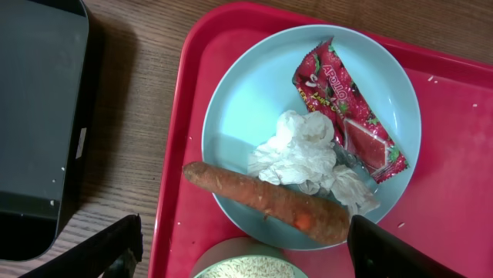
Which of the tray @ (442, 208) and the plate @ (256, 93) has the smaller distance to the fingertips?
the plate

Please say distance from gripper finger tip until the orange carrot @ (313, 215).
approx. 4.4 inches

